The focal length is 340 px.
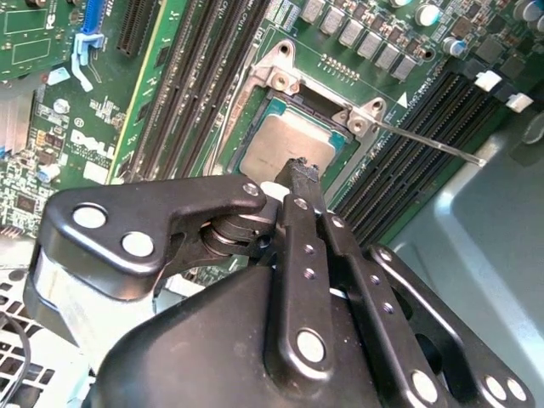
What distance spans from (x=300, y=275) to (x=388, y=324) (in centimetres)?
2.4

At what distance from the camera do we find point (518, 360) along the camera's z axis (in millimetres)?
124

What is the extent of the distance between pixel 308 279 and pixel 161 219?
0.123ft

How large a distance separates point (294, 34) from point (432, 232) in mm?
131

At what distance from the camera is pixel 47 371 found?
232 mm

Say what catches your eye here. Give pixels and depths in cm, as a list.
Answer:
- thin locking lever (425,140): 13.5 cm

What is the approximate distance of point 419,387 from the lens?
65 millimetres

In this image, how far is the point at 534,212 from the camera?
5.78 inches

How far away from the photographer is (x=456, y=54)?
0.153 m

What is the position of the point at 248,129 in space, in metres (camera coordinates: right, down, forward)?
(-0.012, -0.039, 0.183)

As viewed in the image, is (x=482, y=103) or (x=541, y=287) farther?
(x=482, y=103)

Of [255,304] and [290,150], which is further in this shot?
[290,150]

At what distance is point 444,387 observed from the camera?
70 millimetres

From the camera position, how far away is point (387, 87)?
170 millimetres

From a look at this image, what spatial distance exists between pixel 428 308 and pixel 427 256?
0.096 metres

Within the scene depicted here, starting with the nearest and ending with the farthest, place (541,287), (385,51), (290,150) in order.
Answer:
(541,287) < (385,51) < (290,150)

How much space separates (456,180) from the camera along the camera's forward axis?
0.195 m

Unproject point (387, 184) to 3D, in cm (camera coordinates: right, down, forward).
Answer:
(6.7, -1.0, 19.4)
